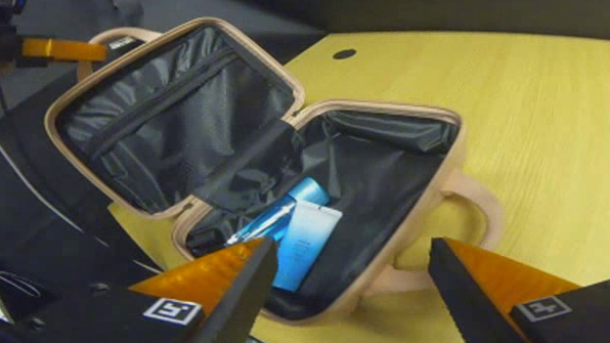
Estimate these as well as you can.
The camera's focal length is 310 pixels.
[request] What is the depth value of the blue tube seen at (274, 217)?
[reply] Approximately 34.3 centimetres.
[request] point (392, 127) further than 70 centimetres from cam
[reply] No
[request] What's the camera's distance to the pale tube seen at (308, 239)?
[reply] Its depth is about 31.8 centimetres.
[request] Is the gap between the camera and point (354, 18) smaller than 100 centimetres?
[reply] Yes
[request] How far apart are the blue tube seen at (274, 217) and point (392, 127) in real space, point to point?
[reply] That's roughly 18.0 centimetres.
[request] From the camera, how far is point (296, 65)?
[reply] Estimated at 69.2 centimetres.
